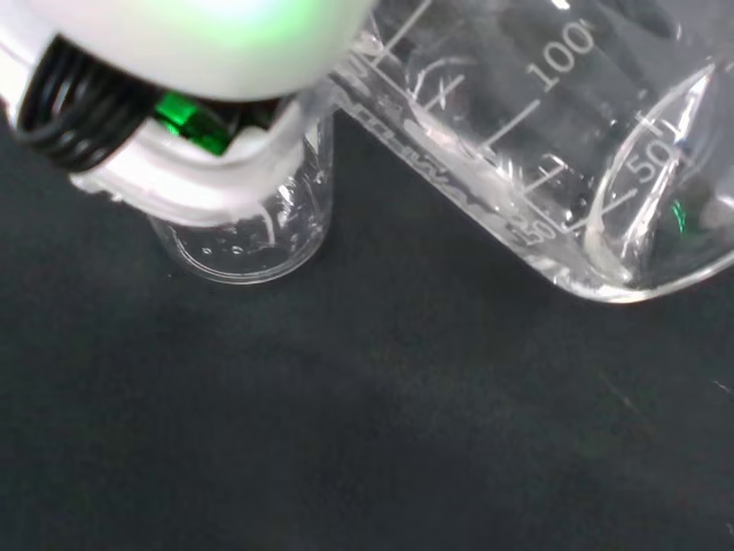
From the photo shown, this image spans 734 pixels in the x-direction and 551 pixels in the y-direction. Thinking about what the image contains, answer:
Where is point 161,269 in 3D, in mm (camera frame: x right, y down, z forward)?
(-72, -3, 241)

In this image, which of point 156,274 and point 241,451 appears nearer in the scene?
point 241,451

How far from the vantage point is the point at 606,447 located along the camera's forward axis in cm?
22.4

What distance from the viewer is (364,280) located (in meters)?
0.244

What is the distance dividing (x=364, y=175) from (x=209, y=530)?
0.441 ft

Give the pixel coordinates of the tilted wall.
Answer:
[551,137]

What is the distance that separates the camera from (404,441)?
0.220 m

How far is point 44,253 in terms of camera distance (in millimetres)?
241

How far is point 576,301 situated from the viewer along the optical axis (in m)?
0.246

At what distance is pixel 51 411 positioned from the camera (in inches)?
8.54

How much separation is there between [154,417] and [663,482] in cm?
15.9

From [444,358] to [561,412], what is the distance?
0.041 meters

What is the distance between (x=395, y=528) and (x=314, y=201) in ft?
0.353

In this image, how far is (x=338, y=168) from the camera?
0.868 feet

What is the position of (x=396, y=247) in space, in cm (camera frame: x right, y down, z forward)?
(0.9, -1.1, 25.1)

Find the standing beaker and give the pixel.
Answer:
[247,235]

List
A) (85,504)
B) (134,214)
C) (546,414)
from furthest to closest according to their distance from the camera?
(134,214)
(546,414)
(85,504)

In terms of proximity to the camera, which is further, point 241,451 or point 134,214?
point 134,214

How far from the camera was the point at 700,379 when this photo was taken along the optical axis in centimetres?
23.6
